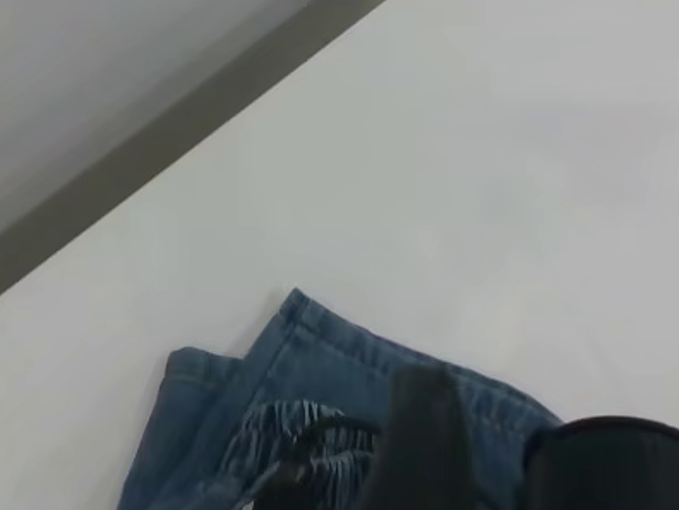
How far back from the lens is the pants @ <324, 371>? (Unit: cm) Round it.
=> That's 54 centimetres.
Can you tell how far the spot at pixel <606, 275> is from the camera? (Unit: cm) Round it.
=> I'd estimate 61 centimetres.
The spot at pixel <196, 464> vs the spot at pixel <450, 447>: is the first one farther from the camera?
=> Yes.
